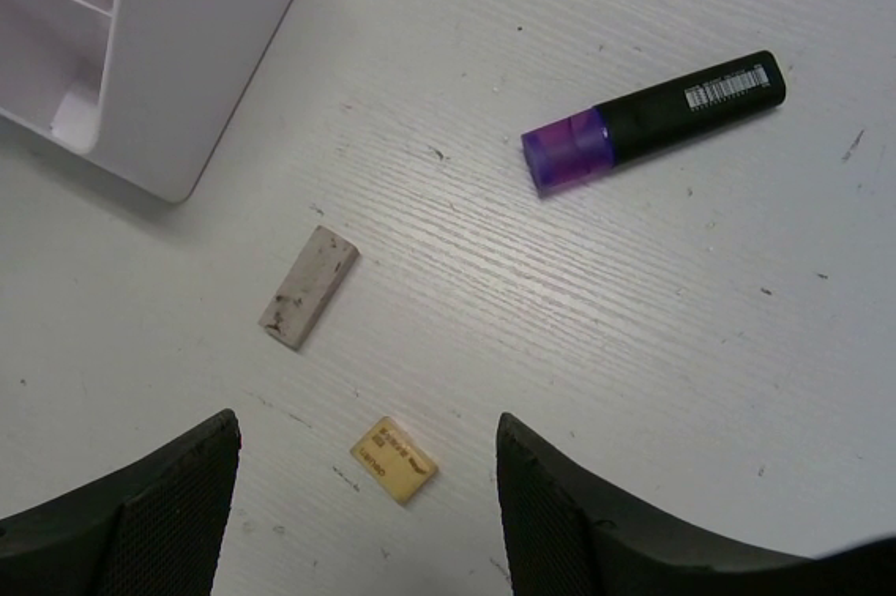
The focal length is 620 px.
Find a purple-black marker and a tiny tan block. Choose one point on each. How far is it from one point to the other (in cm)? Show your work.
Purple-black marker: at (655, 119), depth ≈ 25.2 cm
Tiny tan block: at (385, 451), depth ≈ 26.7 cm
Difference in the image plane ≈ 17.8 cm
Depth difference = 26.7 - 25.2 = 1.5 cm
Straight-line distance = sqrt(difference in the image plane^2 + depth difference^2) = sqrt(17.8^2 + 1.5^2) = 17.9 cm
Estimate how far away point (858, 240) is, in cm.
24.7
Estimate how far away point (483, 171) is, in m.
0.278
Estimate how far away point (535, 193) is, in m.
0.273
